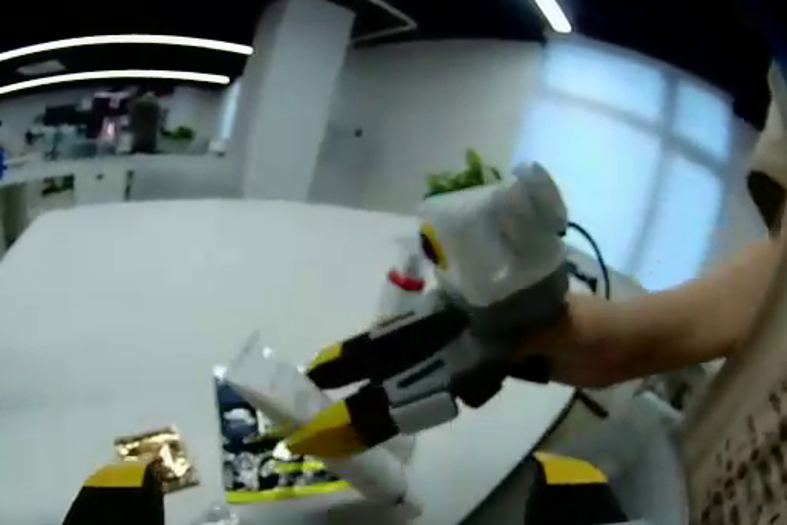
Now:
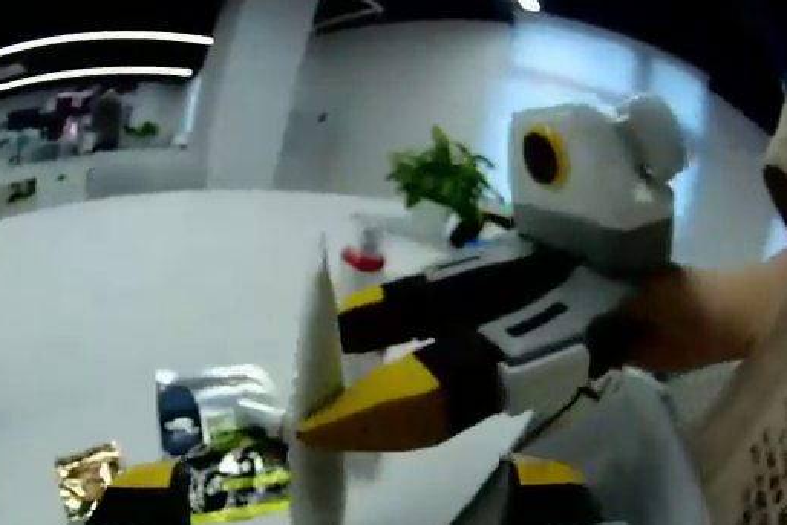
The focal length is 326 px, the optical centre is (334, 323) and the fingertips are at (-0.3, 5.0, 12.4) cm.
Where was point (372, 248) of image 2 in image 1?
[415, 271]
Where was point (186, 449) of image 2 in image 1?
[242, 436]
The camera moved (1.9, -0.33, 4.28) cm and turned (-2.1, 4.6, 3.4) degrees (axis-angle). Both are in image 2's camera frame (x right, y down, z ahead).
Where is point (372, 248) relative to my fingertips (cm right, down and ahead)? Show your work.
Match in image 1: (415, 271)
Lens distortion: small
Corrected for the turn = (415, 271) rotated by (2.1, -4.6, -3.4) degrees = (385, 256)
Parallax in x = 385 - 372 = 13 px
Pixels from centre = 385 - 334 = 51 px
Depth = (focal length * move right - pixels from centre * move ahead) / parallax = (326 * 1.9 - 51 * 4.28) / 13 = (619.4 - 218.28) / 13 = 401.12 / 13 = 30.9 cm
Right of the camera ~ 3.7 cm
Down from the camera ~ -7.2 cm
Offset = (right, down, depth) - fingertips = (3.7, -7.2, 30.9) - (-0.3, 5.0, 12.4) = (4.0, -12.2, 18.5) cm
Between the fingers? no
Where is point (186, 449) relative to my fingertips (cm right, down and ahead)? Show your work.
Match in image 1: (242, 436)
Lens distortion: too large to triangulate
Depth by eye ~ 22.5 cm
Right of the camera ~ -11.8 cm
Down from the camera ~ 10.0 cm
Offset = (right, down, depth) - fingertips = (-11.8, 10.0, 22.5) - (-0.3, 5.0, 12.4) = (-11.5, 5.0, 10.1) cm
Between the fingers? no
